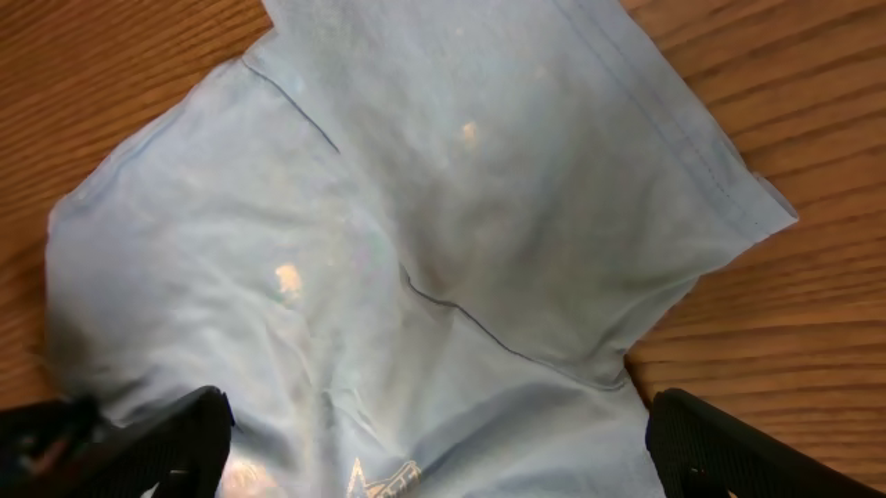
how much further does the gripper need to advance to be level with the T-shirt at x=385, y=242
(in metres) -> 0.107
Give me the side offset to the T-shirt at x=385, y=242, measured from the fingertips. (in metres) Count left as positive. -> 0.024
